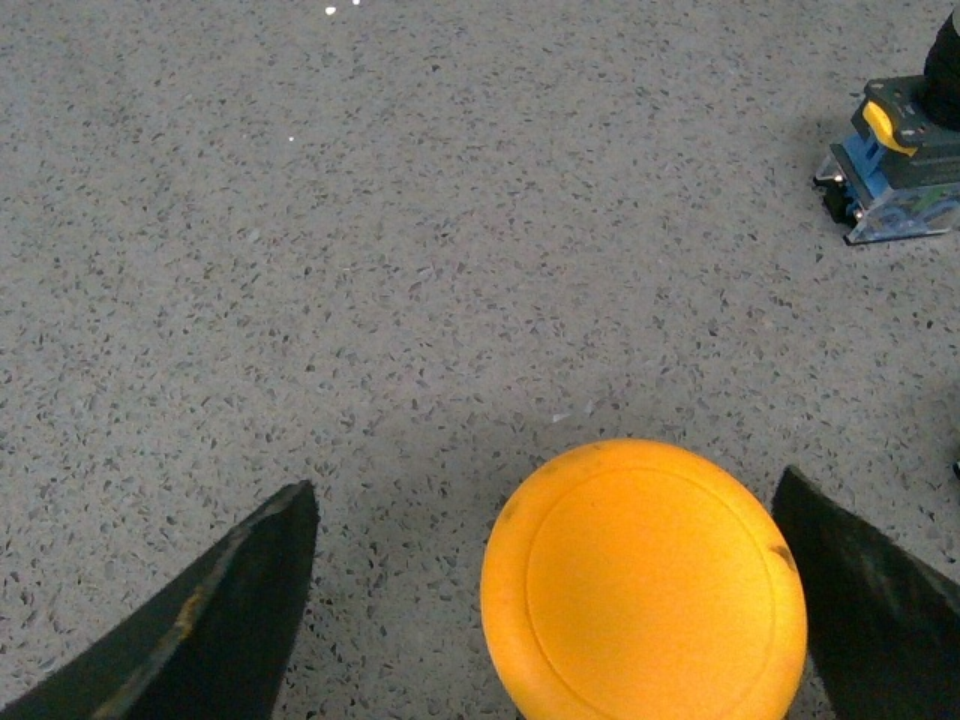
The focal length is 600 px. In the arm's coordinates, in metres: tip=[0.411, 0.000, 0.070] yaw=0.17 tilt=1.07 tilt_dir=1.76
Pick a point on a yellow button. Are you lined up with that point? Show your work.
Yellow button: pixel (647, 578)
Going straight down, the gripper lands at: (531, 494)
Offset right in the image ~ 0.012 m
Offset up in the image ~ -0.018 m
Image right, in the arm's axes = (cos(yaw), sin(yaw)) = (cos(0.17), sin(0.17)) = (0.986, 0.169)
Image up, in the arm's axes = (-sin(yaw), cos(yaw)) = (-0.169, 0.986)
Move = offset right * image right + offset up * image up = 0.012 * (0.986, 0.169) + (-0.018) * (-0.169, 0.986) = (0.015, -0.016) m
New position = tip + move = (0.411, 0.000) + (0.015, -0.016) = (0.426, -0.016) m
Distance to move = sqrt(0.015**2 + (-0.016)**2) = 0.022 m
Lined up (within 0.02 m)? 0.022 >= 0.02, so no
